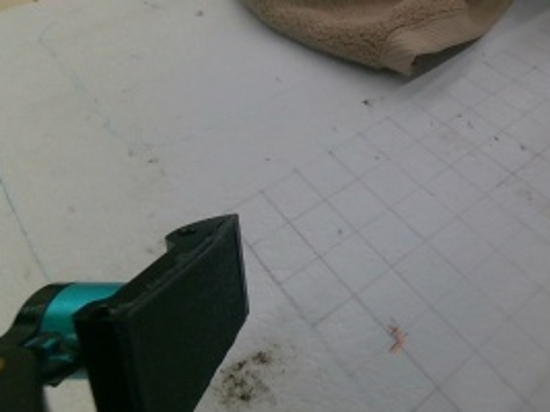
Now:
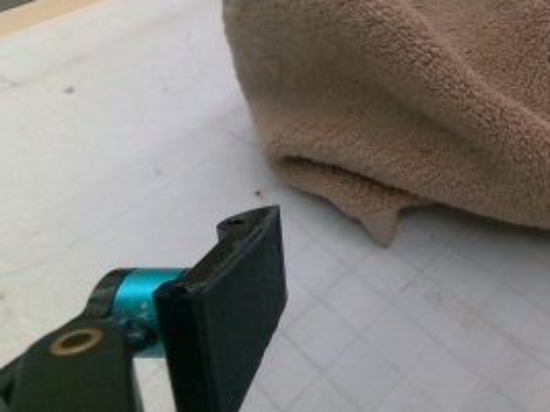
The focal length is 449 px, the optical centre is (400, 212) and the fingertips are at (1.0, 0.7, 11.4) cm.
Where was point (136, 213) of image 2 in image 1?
[260, 110]
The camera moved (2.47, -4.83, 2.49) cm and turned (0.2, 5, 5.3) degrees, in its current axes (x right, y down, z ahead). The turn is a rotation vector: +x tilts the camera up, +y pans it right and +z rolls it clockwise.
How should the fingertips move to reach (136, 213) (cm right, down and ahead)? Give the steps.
In image 1: (260, 110)
Lens distortion: small
Without the rotation = (260, 110) rotated by (-0.2, -5, -5.3) degrees = (207, 124)
Shift in y = 124 - 213 = -89 px
Pixels from centre = 124 - 212 = -88 px
Depth = (focal length × move down - pixels from centre × move ahead) / shift = (449 × (-4.83) - (-88) × 2.49) / (-89) = (-2168.67 - (-219.12)) / (-89) = -1949.55 / (-89) = 21.9 cm
Right of the camera = (x - centre x) × depth / focal length = (136 - 400) × 21.9 / 449 = -12.9 cm
Down from the camera = (y - centre y) × depth / focal length = (213 - 212) × 21.9 / 449 = 0.0 cm
From the fingertips = (right, down, depth) - fingertips = (-12.9, 0.0, 21.9) - (1.0, 0.7, 11.4) = (-13.9, -0.7, 10.5) cm
Between the fingers? no
